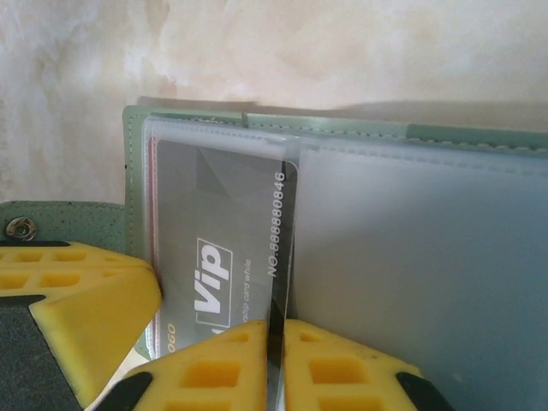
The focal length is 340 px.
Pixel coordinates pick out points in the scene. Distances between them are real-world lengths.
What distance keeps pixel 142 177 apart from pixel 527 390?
0.385 ft

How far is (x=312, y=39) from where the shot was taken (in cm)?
8.2

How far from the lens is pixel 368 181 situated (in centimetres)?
7.0

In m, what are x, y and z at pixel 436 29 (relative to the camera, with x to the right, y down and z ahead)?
(0.032, -0.036, 0.066)

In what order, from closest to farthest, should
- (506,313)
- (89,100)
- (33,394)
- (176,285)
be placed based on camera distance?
(506,313) < (33,394) < (176,285) < (89,100)

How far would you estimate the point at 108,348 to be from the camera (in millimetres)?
99

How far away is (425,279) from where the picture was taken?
66 millimetres

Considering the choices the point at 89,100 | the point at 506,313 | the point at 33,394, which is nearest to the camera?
the point at 506,313

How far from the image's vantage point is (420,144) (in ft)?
0.21

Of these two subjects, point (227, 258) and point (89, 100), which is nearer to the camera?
point (227, 258)

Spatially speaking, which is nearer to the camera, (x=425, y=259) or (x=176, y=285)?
(x=425, y=259)

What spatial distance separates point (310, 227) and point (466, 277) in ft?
0.11

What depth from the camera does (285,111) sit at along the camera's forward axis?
0.09 m

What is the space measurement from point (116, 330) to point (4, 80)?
0.20m

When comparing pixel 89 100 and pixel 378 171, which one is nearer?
pixel 378 171

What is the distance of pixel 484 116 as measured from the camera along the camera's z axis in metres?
0.06

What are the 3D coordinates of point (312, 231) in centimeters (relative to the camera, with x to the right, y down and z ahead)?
(0.9, 0.5, 8.0)

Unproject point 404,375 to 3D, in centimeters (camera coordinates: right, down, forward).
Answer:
(2.4, 3.1, 6.2)

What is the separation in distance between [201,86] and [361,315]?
8.2cm

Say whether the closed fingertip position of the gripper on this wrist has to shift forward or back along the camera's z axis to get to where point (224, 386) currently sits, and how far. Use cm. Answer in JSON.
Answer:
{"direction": "back", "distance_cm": 2.2}

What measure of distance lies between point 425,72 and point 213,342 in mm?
74

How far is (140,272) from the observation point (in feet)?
0.37

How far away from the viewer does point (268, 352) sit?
0.09 metres

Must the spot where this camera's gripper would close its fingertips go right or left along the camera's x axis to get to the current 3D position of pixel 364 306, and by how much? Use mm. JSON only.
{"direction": "right", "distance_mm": 20}

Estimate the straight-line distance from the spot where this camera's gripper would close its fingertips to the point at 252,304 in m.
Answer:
0.01

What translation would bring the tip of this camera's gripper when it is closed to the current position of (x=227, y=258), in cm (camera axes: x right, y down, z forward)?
(-1.4, -2.1, 0.5)

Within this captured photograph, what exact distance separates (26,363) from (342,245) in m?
0.09
